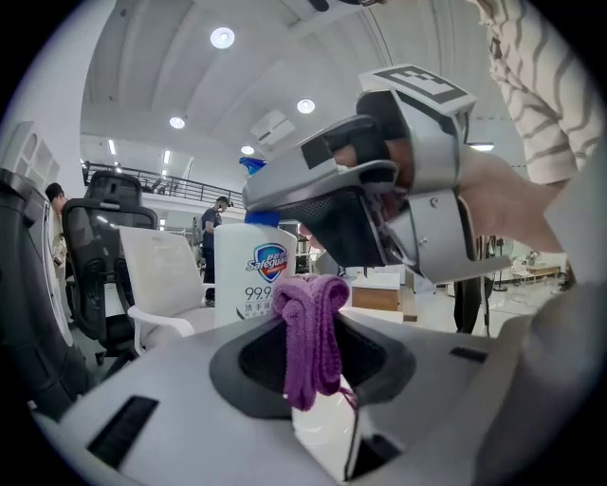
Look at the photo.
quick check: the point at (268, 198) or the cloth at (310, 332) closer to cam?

The cloth at (310, 332) is closer to the camera.

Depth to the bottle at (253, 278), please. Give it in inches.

It's roughly 4.6 inches from the lens.

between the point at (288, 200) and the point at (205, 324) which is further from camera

I'd go with the point at (205, 324).

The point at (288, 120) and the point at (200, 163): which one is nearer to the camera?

The point at (288, 120) is in front.

